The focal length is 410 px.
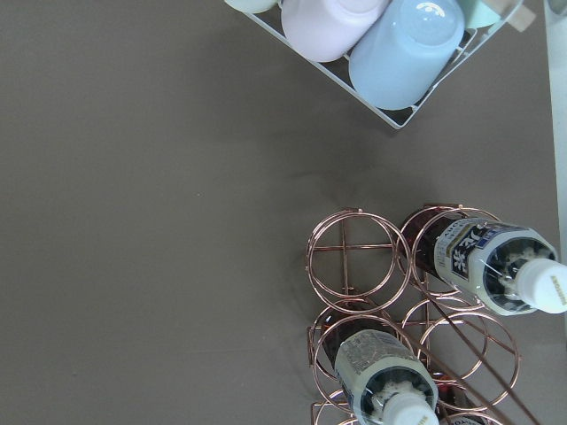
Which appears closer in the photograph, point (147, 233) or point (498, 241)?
point (498, 241)

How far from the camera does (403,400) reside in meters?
0.268

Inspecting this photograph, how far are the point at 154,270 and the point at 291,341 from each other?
0.177 metres

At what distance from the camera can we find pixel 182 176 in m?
0.467

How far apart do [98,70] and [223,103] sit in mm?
146

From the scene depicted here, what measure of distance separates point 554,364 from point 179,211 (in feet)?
1.507

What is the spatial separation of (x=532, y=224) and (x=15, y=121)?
1.951 feet

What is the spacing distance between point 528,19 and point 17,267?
556 millimetres

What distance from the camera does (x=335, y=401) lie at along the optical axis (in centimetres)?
46.8

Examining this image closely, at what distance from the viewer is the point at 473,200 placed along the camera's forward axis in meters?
0.460

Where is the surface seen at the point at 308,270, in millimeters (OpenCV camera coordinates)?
(27, 61, 452)

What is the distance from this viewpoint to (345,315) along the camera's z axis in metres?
0.415

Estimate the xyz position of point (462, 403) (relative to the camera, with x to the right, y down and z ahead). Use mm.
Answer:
(173, 182, 398)

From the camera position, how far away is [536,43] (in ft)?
1.482

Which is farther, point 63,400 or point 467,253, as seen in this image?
point 63,400

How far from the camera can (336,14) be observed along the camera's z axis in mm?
323

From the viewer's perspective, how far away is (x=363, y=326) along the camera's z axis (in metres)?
0.380

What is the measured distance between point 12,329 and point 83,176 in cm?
19.8

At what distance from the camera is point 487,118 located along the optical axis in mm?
456

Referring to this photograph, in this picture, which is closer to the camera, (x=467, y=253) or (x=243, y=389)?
(x=467, y=253)

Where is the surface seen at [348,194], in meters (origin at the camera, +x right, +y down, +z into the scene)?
(0.073, -0.023, 0.463)
